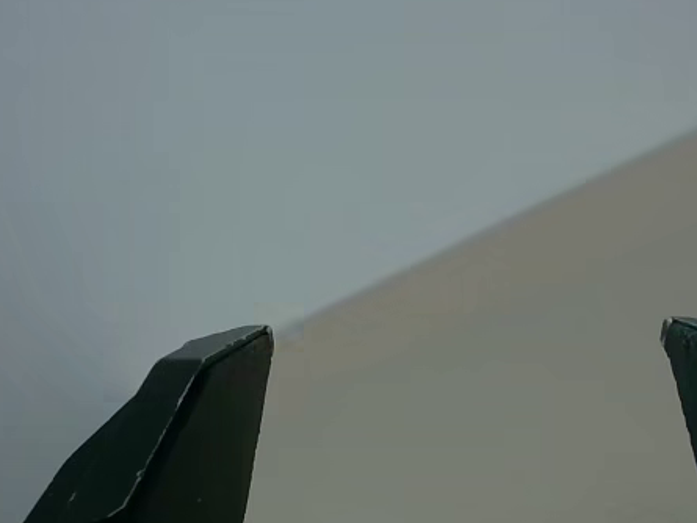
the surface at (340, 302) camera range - 29.3in
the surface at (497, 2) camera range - 22.7in
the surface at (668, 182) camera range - 20.8in
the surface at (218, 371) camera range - 3.1in
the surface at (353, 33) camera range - 24.3in
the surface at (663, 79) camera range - 22.7in
